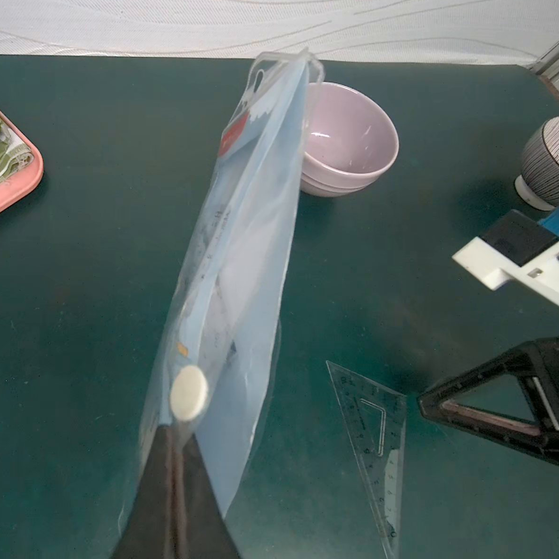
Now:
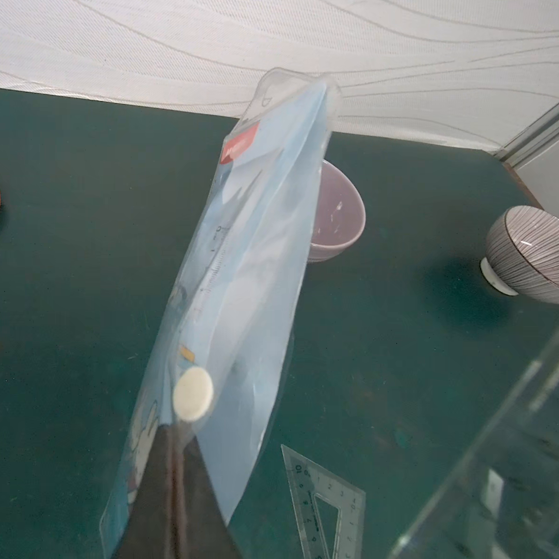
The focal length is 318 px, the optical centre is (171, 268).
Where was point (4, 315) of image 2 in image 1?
[64, 267]
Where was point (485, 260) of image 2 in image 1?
[520, 178]
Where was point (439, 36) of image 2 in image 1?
out of view
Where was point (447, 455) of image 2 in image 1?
[482, 361]
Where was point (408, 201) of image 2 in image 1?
[438, 127]
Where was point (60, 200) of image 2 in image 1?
[96, 159]
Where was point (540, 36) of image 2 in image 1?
out of view
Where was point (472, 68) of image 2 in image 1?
out of view
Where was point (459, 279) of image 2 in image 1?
[493, 200]
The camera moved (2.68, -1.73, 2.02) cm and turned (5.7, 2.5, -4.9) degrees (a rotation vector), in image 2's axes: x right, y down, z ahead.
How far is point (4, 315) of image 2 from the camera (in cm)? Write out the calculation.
Same point in image 1: (64, 267)
Lens distortion: small
Corrected for the turn = (64, 267) rotated by (-5.7, -2.5, 4.9) degrees = (47, 289)
Parallax in x = 47 - 4 = 43 px
Pixels from centre = 47 - 171 = -124 px
Depth = (focal length * move right - pixels from centre * move ahead) / parallax = (318 * 2.68 - (-124) * 2.02) / 43 = (852.24 - (-250.48)) / 43 = 1102.72 / 43 = 25.6 cm
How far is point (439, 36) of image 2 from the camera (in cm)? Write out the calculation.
Same point in image 1: out of view, so can't triangulate
Depth by eye: about 39.2 cm
